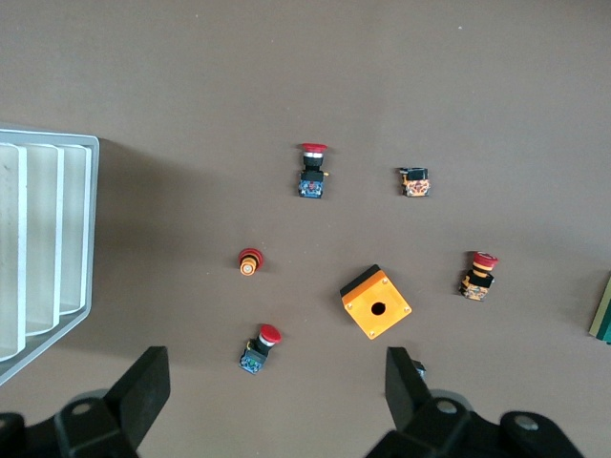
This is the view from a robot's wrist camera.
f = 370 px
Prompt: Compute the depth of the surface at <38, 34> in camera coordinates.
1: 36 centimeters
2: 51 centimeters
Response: 2

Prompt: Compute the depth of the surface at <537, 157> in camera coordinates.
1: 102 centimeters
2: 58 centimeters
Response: 2

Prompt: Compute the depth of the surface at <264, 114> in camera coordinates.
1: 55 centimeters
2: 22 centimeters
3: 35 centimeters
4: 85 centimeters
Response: 1

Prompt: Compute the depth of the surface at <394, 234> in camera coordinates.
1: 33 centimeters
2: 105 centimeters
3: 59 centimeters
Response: 3

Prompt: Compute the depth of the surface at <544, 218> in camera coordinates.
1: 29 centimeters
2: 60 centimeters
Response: 2

